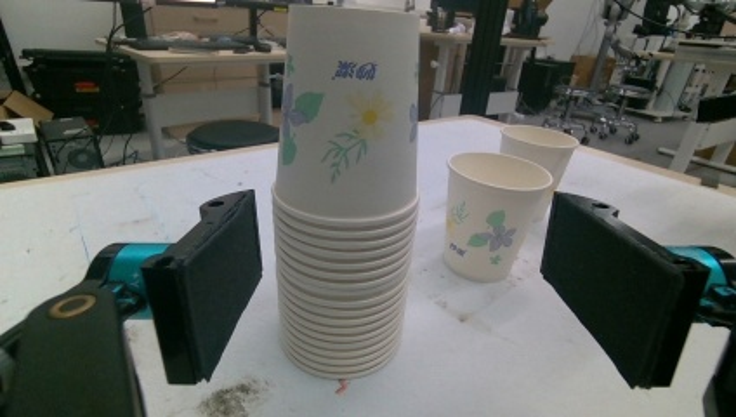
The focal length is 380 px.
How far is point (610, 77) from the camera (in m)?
4.08
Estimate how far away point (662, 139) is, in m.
3.29
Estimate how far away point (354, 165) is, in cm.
14.9
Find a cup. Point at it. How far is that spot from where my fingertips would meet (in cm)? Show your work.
Where the fingertips would meet: at (400, 233), depth ~ 11.4 cm
Cup: at (483, 238), depth ~ 26.2 cm
Forward = object depth - fingertip depth = 26.2 - 11.4 = 14.8 cm
Right of the fingertips ~ 7.0 cm
Down from the fingertips ~ 1.4 cm
Total distance = sqrt(forward**2 + right**2 + down**2) = sqrt(14.8**2 + 7.0**2 + 1.4**2) = 16.4 cm
